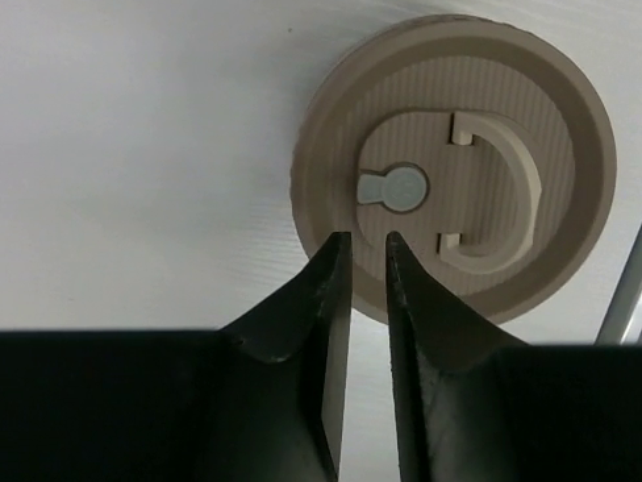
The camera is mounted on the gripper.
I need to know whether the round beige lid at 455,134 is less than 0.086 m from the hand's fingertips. Yes
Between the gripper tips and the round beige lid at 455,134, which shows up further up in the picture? The round beige lid at 455,134
